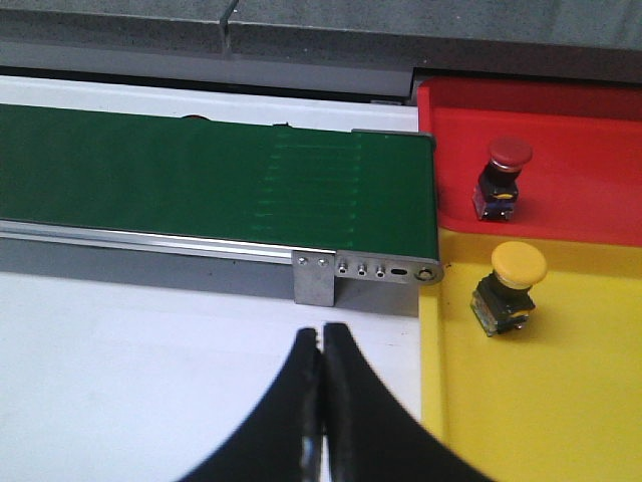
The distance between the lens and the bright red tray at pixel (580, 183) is 51.6cm.
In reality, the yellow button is 3.5cm wide.
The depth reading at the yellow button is 35.0cm.
